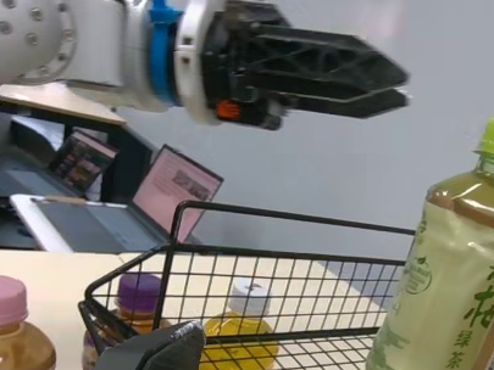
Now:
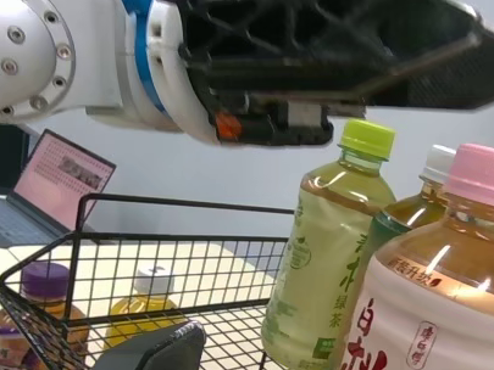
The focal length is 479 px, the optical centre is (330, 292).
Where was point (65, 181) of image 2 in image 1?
[177, 193]
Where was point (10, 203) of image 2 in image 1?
[128, 212]
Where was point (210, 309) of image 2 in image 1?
[307, 336]
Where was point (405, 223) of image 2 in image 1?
out of view
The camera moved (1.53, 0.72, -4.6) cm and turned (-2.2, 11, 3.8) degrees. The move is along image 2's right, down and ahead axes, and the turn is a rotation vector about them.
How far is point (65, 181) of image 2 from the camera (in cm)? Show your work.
Match in image 1: (177, 193)
Lens distortion: small
Corrected for the turn = (177, 193) rotated by (2.2, -11, -3.8) degrees = (58, 179)
Shift in x = 58 - 65 = -7 px, too small to triangulate
Estimated depth ≈ 112.6 cm
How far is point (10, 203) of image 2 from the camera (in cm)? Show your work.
Match in image 1: (128, 212)
Lens distortion: too large to triangulate
Estimated depth ≈ 117.7 cm
